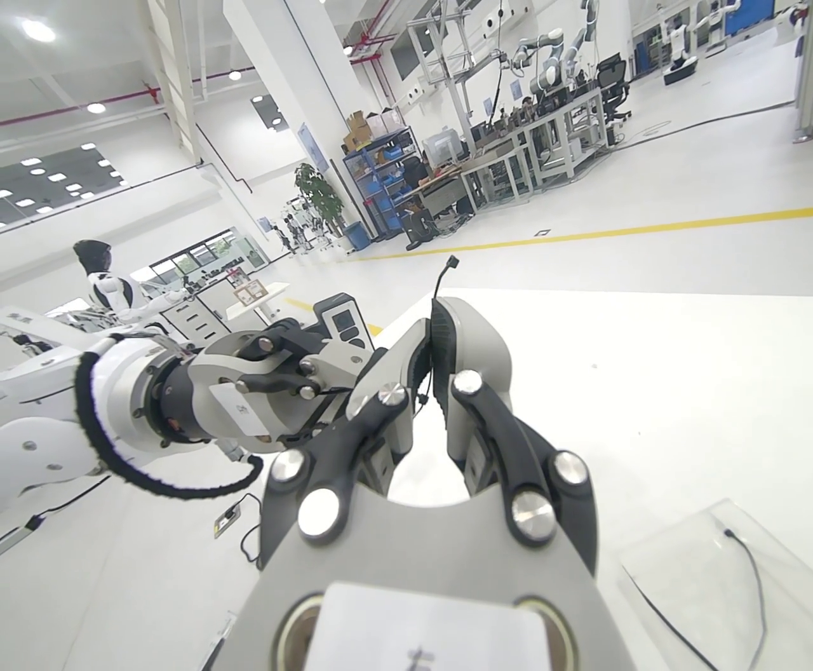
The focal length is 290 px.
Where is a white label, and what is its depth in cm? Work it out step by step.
Position in the image: (365, 628)
Endpoints: (316, 626), (544, 626)
Apparent span = 544 − 316 = 228 px
Actual span ≈ 3.7 cm
Distance from the camera = focal length × actual span ÷ apparent span = 290 × 3.7 ÷ 228 = 4.7 cm
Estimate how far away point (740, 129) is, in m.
2.565
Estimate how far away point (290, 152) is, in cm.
629.5
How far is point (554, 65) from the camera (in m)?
3.132
